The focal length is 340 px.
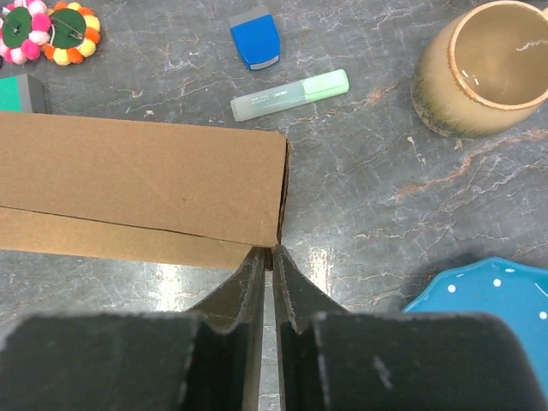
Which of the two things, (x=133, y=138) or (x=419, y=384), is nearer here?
(x=419, y=384)

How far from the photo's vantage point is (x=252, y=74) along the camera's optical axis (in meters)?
0.343

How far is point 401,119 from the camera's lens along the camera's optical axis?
33.5cm

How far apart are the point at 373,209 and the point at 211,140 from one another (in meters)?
0.212

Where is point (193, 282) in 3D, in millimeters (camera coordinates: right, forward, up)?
(-78, 332, -75)

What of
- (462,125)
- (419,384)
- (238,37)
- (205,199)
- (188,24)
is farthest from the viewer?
(188,24)

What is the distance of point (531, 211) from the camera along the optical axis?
326mm

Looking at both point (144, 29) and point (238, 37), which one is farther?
point (144, 29)

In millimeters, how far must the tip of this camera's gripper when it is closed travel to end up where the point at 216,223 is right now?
27

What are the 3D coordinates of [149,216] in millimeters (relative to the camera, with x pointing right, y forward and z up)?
(-56, 152, -5)

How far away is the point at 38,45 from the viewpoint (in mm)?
329

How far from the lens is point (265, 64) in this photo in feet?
1.088

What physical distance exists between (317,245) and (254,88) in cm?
17.1

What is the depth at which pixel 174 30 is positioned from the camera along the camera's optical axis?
0.348 m

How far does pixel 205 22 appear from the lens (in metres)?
0.348

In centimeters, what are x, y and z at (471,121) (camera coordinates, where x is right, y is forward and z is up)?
(15.7, 26.2, 6.7)

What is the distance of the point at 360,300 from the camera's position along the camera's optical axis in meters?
0.326

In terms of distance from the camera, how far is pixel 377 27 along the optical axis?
342 mm

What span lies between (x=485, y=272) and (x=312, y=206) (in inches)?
6.78

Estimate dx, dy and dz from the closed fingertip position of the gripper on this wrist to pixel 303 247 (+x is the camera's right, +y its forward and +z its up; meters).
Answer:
(0.032, 0.182, -0.020)

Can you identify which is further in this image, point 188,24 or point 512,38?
point 188,24

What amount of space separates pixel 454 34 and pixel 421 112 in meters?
0.066

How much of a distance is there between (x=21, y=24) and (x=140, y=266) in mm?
268

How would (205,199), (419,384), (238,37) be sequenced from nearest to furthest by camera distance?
1. (419,384)
2. (205,199)
3. (238,37)

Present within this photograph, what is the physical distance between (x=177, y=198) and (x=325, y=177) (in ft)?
0.671

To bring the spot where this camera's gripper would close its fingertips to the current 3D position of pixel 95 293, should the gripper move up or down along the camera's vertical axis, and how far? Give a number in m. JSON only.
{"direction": "down", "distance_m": 0.067}

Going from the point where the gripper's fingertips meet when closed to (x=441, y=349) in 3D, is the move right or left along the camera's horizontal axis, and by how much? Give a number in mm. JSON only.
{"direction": "right", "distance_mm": 18}
